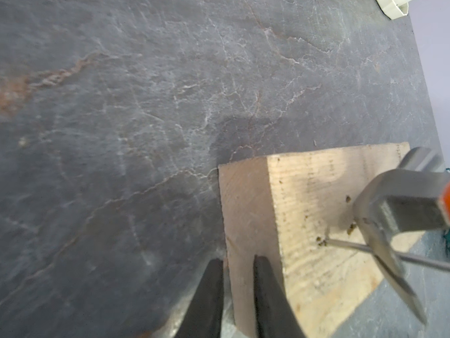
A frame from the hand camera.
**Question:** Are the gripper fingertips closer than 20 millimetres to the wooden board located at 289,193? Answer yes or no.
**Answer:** no

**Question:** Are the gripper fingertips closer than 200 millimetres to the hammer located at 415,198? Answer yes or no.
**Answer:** yes

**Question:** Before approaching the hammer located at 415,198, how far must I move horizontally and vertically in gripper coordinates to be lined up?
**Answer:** 77 millimetres to the right / 26 millimetres up

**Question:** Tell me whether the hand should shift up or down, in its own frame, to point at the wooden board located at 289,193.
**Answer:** up

